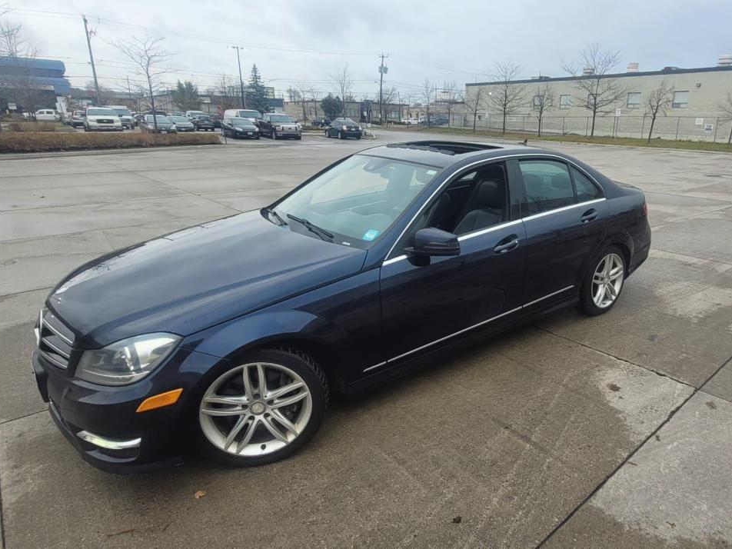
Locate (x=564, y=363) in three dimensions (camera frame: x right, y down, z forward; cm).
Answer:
(146, 65, 375)

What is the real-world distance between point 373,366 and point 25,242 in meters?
6.39

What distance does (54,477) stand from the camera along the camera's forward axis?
8.54 ft

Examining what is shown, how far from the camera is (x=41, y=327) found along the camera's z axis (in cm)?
272

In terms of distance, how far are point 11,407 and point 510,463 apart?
9.90ft

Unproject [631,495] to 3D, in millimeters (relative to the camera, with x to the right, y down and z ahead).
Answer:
(1273, 1060, 2450)

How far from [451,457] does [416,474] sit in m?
0.24

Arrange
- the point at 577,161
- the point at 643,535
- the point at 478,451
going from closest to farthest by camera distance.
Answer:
1. the point at 643,535
2. the point at 478,451
3. the point at 577,161

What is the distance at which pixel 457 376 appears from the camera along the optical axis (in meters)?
3.57

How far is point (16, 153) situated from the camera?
20060mm

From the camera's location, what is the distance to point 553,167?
414 cm

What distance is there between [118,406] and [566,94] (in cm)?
5748

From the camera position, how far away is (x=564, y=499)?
243 centimetres

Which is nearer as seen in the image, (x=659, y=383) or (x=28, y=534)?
(x=28, y=534)

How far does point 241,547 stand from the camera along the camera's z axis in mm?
2182

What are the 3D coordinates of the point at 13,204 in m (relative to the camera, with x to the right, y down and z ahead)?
(-6.88, -1.37, 10.02)

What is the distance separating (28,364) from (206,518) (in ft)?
7.41

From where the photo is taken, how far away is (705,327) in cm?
436

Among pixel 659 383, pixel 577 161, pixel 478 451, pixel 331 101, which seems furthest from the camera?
pixel 331 101

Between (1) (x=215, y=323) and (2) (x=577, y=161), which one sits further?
(2) (x=577, y=161)

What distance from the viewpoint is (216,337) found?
93.2 inches

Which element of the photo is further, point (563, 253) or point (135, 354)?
point (563, 253)

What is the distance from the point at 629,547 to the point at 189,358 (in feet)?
6.79
